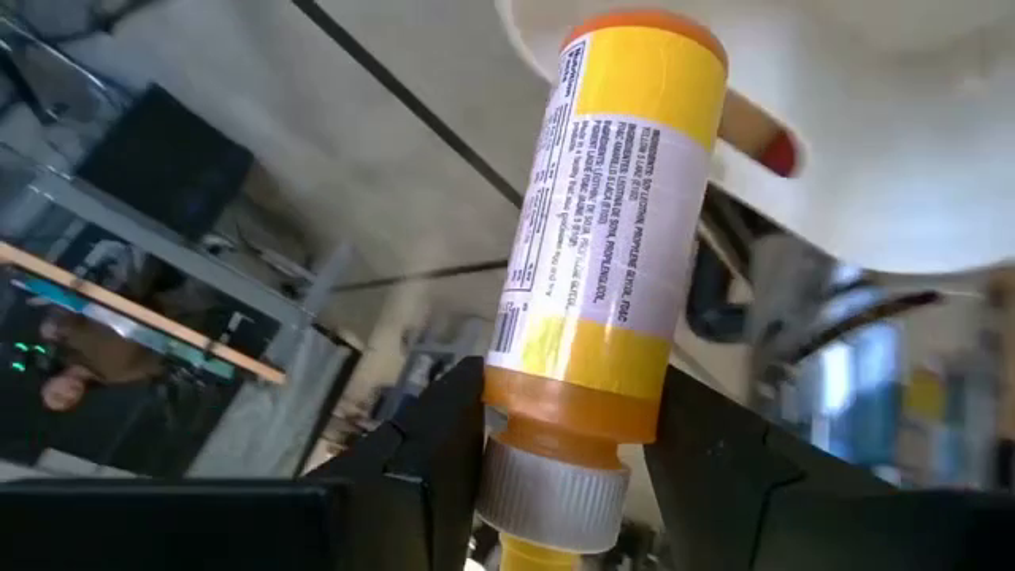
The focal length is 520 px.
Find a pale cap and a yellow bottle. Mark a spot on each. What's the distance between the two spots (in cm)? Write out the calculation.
Pale cap: pixel (546, 495), depth ≈ 8.0 cm
Yellow bottle: pixel (611, 222), depth ≈ 8.4 cm
Difference across the image ≈ 4.5 cm
Depth difference = 8.4 − 8.0 = 0.4 cm
Distance = √(difference across the image² + depth difference²) = √(4.5² + 0.4²) = 4.5 cm
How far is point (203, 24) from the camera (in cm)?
157.5
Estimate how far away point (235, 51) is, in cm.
164.1
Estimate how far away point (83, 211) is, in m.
2.088
